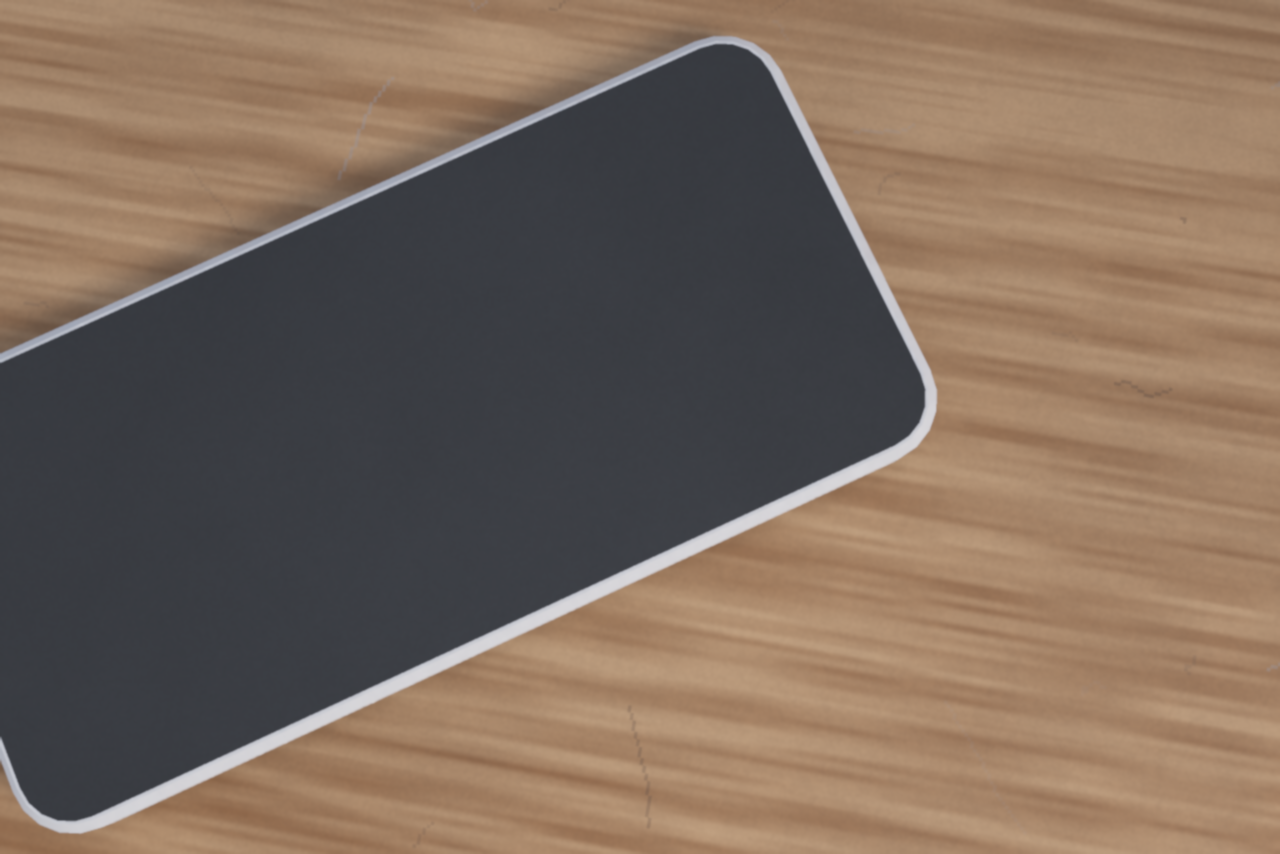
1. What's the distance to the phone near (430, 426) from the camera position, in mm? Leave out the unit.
214
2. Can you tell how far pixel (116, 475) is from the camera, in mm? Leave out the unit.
214
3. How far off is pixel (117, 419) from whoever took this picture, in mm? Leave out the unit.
215
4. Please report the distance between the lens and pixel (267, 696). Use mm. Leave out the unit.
209
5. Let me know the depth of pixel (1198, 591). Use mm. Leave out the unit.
215
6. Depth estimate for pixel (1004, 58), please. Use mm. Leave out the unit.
228
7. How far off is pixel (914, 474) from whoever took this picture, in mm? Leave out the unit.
219
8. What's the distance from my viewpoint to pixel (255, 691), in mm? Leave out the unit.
209
